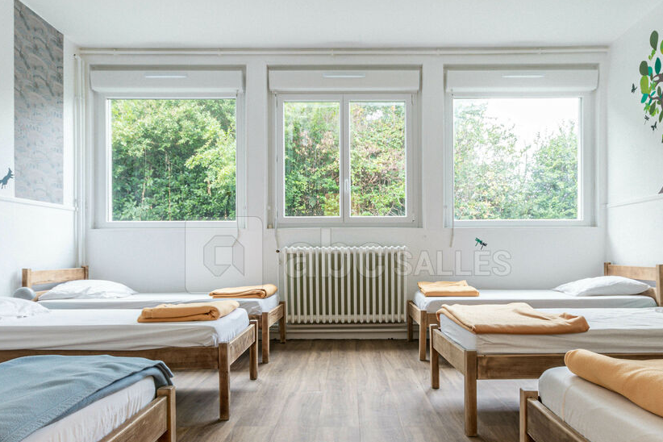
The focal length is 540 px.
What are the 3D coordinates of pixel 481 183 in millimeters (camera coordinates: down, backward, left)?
(-342, -5049, -1406)

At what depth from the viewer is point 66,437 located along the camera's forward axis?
3.90ft

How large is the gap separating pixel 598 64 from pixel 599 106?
379mm

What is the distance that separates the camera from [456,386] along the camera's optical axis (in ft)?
10.5

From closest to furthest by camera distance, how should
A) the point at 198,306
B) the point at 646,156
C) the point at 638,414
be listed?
the point at 638,414, the point at 198,306, the point at 646,156

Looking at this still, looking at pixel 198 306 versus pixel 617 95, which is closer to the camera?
pixel 198 306

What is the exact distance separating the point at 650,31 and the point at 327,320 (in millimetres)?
3468

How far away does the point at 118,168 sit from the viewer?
5.16 metres

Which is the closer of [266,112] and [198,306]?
[198,306]

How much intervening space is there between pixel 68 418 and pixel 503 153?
4.57 meters

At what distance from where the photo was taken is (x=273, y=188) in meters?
5.07

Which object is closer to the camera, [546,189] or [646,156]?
[646,156]

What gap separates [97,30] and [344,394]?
360cm

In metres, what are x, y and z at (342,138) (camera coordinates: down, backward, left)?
(-0.76, -5.10, -0.11)

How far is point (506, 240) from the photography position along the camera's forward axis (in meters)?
4.90

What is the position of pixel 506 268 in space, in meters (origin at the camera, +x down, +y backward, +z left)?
(0.44, -4.88, -1.60)

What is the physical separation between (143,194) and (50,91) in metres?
1.12

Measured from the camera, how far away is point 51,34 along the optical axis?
14.9 ft

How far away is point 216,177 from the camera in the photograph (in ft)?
16.7

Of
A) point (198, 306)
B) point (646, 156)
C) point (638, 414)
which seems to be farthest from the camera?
point (646, 156)

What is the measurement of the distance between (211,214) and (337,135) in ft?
4.52

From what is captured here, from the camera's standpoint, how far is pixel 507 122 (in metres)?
5.10

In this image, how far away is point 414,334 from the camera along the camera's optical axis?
4885 mm
